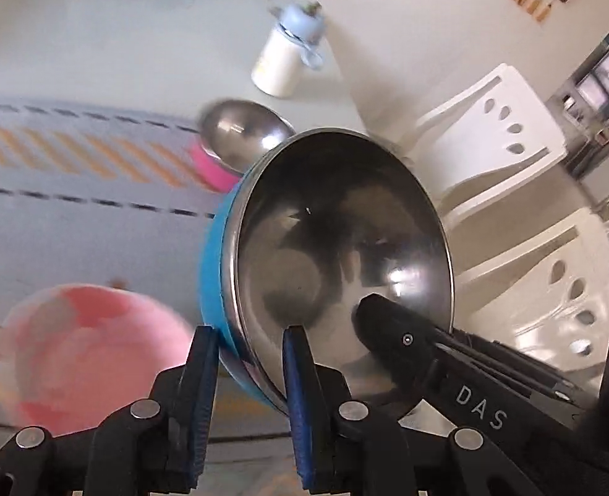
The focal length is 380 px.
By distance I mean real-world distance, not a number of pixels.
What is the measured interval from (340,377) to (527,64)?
1.522m

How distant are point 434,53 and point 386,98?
23.7 centimetres

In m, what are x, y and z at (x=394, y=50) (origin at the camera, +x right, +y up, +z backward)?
(0.298, 0.607, -1.053)

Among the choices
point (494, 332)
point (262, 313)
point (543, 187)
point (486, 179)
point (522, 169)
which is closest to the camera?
point (262, 313)

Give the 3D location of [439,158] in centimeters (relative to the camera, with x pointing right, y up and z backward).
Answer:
(42.7, 27.1, -111.0)

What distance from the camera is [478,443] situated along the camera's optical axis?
0.070 meters

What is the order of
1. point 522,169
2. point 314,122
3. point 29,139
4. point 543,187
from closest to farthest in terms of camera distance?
point 29,139
point 314,122
point 522,169
point 543,187

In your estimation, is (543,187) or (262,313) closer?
(262,313)

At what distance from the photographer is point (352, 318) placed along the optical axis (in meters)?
0.185

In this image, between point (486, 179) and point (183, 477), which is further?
point (486, 179)

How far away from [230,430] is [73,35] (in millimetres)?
586

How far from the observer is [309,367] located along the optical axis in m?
0.098

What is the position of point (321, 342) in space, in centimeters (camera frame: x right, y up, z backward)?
(0.9, -4.4, -17.5)

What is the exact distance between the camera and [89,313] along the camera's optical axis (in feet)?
0.826

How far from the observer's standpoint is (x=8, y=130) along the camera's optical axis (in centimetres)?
32.5

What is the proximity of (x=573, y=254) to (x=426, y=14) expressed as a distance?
2.537 feet

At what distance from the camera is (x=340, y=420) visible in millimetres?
78

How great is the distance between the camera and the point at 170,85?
0.475 metres

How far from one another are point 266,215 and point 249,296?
3.6 centimetres

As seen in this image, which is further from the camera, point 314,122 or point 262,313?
point 314,122

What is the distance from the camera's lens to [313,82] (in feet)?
2.086

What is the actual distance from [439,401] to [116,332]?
258 millimetres

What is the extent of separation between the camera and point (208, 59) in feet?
1.777
